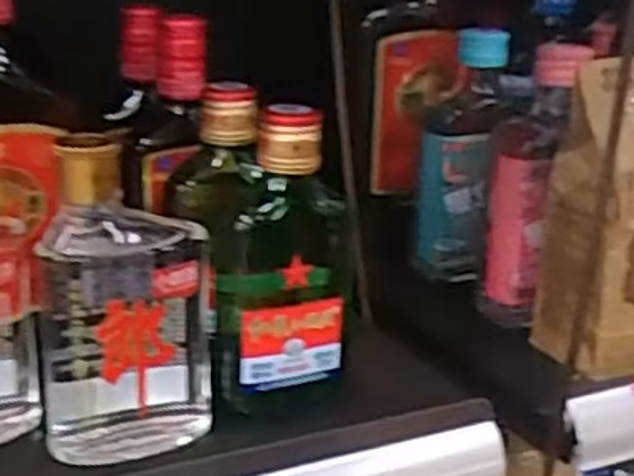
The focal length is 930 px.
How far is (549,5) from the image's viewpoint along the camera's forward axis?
65.9cm

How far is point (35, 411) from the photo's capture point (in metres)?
0.40

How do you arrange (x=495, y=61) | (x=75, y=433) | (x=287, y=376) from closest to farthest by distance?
(x=75, y=433), (x=287, y=376), (x=495, y=61)

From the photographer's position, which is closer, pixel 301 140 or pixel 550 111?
pixel 301 140

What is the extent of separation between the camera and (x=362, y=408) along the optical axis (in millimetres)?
463

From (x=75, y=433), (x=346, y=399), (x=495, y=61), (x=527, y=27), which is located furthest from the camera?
(x=527, y=27)

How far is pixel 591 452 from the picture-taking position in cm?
44.1

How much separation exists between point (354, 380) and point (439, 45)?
23.7cm

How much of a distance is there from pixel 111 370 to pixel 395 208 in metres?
0.30

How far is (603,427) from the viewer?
0.44 m

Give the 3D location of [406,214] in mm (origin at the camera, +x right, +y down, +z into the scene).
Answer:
(59, -15, 626)

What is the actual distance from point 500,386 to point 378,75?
23.2 centimetres

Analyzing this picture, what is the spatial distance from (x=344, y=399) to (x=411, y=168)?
0.21m

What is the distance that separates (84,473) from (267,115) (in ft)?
0.54

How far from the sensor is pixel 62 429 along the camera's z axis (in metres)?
0.38

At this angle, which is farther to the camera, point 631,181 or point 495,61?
point 495,61

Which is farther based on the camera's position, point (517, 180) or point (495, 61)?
point (495, 61)

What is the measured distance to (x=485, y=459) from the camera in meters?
0.41

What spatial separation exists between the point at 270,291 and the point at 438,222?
0.17 m

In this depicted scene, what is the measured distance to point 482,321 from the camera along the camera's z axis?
0.52m

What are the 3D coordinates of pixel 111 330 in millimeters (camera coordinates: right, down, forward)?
(-79, 36, 356)

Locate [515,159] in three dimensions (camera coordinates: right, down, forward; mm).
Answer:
(101, -40, 486)

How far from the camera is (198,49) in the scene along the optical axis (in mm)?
470
